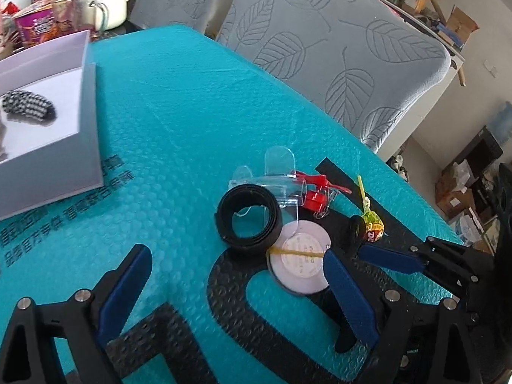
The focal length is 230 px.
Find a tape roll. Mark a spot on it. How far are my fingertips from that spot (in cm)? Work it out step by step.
Where the fingertips would meet: pixel (234, 242), depth ~ 13.1 cm
Tape roll: pixel (243, 196), depth ~ 14.8 cm
Forward = object depth - fingertip depth = 14.8 - 13.1 = 1.7 cm
Right of the fingertips ~ 0.6 cm
Down from the fingertips ~ -2.5 cm
Straight-line distance = sqrt(forward**2 + right**2 + down**2) = sqrt(1.7**2 + 0.6**2 + (-2.5)**2) = 3.1 cm
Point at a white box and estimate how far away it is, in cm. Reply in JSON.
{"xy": [52, 162], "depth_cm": 11.8}
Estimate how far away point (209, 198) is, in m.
0.174
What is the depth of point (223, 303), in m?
0.133
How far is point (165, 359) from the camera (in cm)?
10.4
